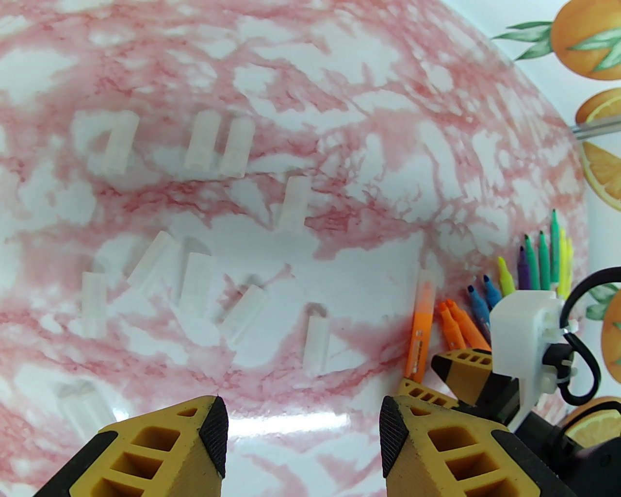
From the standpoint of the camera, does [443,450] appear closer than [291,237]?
Yes

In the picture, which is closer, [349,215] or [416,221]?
[349,215]

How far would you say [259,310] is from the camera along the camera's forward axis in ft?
0.660

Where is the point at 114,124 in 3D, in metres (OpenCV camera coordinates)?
(-0.115, -0.077, 0.164)

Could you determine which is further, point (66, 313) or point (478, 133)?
point (478, 133)

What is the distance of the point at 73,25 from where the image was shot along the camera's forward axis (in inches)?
5.62

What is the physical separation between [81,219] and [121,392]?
0.105 meters

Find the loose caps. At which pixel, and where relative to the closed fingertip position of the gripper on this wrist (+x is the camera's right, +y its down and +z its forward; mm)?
(315, 339), offset (14, 14, 125)

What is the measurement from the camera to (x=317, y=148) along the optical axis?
0.732 ft

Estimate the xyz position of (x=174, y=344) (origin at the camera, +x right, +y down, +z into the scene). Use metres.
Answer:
(-0.075, 0.055, 0.177)

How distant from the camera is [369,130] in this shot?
9.61 inches

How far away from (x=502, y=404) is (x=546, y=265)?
308 millimetres

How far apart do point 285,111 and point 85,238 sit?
155 millimetres

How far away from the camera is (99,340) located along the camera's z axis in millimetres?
157

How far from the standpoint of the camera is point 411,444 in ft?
0.206

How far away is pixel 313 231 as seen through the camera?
21.9cm

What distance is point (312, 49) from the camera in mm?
225

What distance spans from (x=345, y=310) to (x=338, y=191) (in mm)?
84
